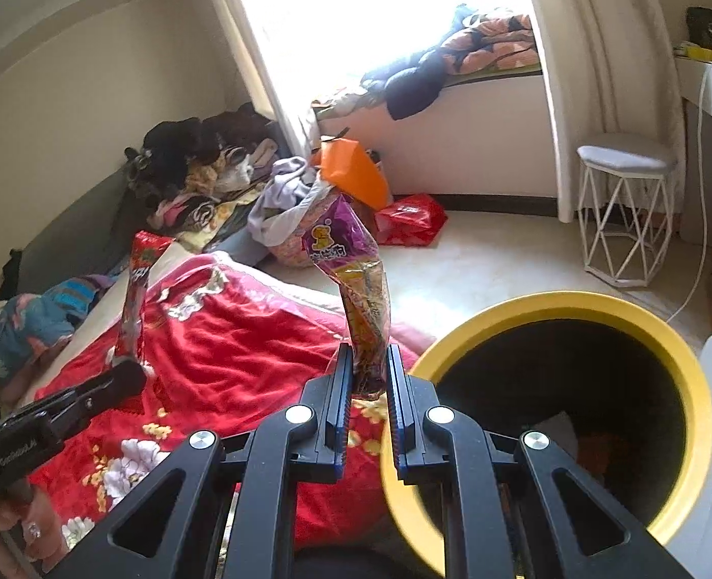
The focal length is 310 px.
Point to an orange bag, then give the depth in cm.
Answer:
(353, 172), 146.4 cm

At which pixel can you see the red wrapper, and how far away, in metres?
(137, 289), 0.143 metres

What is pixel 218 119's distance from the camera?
1.689m

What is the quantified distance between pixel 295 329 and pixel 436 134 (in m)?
1.309

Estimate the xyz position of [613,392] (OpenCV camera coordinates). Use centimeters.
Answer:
(26.8, 11.2, 23.2)

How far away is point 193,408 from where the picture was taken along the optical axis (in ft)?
1.139

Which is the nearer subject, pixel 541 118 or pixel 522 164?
pixel 541 118

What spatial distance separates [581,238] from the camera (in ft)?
3.343

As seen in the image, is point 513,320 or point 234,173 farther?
point 234,173

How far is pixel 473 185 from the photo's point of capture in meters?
1.403

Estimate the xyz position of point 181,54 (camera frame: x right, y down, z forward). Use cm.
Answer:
(-154.9, -200.0, 180.9)

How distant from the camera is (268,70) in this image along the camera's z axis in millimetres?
1457

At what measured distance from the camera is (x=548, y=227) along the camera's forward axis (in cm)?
115.9

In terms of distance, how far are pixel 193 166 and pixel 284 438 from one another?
187.6 cm

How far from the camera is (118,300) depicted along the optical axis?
3.524 feet

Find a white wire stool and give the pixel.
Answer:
(624, 207)

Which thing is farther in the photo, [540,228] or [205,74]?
[205,74]

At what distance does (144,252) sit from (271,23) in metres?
2.040

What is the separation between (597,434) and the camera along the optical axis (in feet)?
0.869

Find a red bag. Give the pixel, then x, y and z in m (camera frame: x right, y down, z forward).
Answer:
(410, 220), at (0.254, -0.325, 1.440)

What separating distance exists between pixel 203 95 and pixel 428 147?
81.55 inches
